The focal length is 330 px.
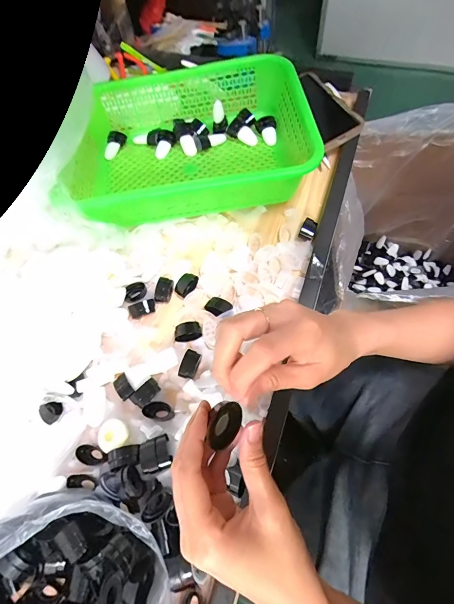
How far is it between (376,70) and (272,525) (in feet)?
8.321

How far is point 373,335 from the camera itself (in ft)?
0.949

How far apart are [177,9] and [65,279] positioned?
1.344 m

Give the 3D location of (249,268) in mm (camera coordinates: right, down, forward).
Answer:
(30, -45, 449)

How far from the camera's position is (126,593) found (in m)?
0.291

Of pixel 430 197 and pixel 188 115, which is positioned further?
pixel 430 197

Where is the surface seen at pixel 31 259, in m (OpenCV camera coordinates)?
(-0.253, -0.055, 0.426)

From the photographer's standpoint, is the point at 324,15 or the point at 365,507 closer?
the point at 365,507

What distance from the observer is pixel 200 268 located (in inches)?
17.85

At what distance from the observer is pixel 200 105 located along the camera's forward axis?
0.573 meters

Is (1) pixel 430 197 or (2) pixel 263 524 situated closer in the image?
(2) pixel 263 524

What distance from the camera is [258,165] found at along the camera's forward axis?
0.536 m

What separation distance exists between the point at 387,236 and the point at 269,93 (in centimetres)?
50.5

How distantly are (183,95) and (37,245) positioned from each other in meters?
0.352

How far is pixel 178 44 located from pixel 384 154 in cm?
97.0

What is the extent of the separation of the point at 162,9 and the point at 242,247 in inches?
51.27

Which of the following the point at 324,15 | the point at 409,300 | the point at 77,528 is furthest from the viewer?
the point at 324,15

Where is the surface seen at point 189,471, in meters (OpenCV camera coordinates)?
(-0.024, 0.110, 0.213)

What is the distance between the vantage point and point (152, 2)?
3.944 ft

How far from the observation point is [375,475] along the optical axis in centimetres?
39.9

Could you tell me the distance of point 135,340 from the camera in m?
0.422

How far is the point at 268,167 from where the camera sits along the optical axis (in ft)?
1.758

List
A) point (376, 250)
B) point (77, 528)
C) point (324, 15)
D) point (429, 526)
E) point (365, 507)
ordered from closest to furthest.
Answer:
1. point (77, 528)
2. point (429, 526)
3. point (365, 507)
4. point (376, 250)
5. point (324, 15)
